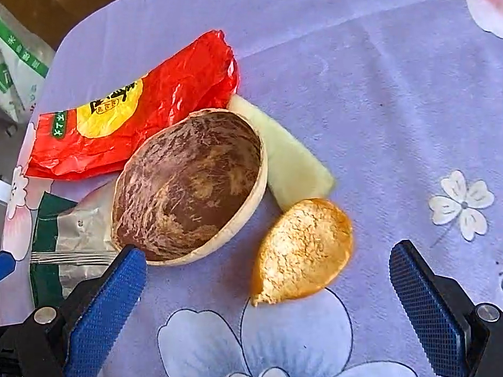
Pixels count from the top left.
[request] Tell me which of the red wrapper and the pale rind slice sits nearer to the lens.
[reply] pale rind slice
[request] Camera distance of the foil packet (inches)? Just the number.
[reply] 7.9
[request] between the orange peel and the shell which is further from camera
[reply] shell
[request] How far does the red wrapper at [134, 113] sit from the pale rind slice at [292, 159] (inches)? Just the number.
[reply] 5.6
